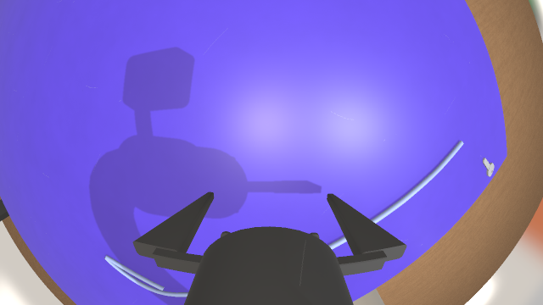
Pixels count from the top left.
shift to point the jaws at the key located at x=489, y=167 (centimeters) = 31 to the right; 1 up
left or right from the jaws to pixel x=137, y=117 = left
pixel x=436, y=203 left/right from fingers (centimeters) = 19 to the right
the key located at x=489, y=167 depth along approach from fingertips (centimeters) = 2
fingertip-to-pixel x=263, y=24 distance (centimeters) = 13
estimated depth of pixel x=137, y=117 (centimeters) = 14
